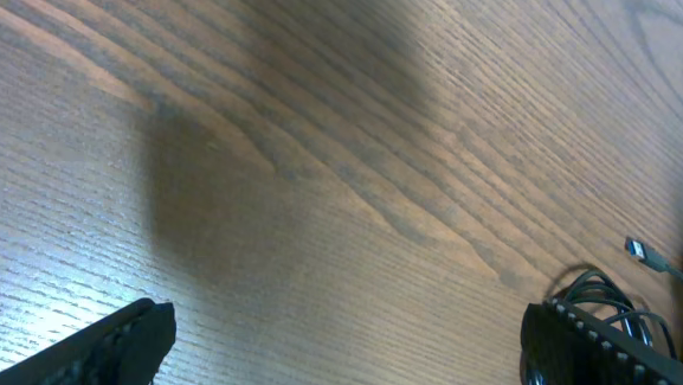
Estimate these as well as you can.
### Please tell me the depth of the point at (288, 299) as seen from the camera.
19.6 centimetres

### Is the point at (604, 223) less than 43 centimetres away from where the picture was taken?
yes

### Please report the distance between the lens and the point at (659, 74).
31.3 centimetres

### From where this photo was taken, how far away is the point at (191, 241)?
17.9 centimetres

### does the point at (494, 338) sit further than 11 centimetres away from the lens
yes

